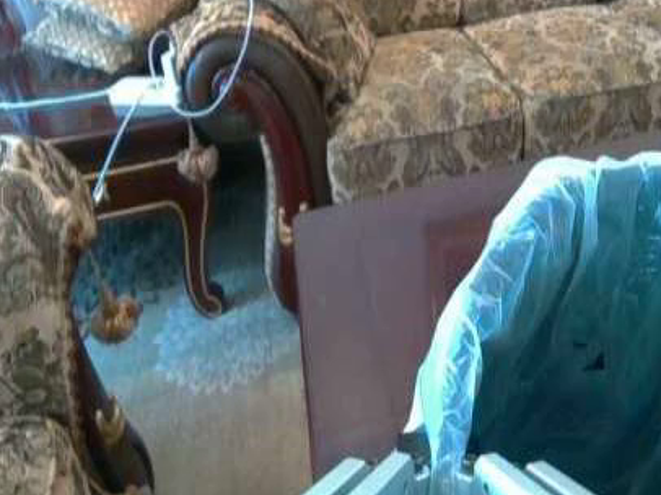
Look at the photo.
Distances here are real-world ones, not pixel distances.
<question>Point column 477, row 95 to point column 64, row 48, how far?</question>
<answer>about 1.19 m</answer>
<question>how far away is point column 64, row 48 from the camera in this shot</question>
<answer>about 1.67 m</answer>
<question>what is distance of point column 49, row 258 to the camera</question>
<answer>about 0.87 m</answer>
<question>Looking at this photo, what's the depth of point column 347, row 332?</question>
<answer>about 0.74 m</answer>
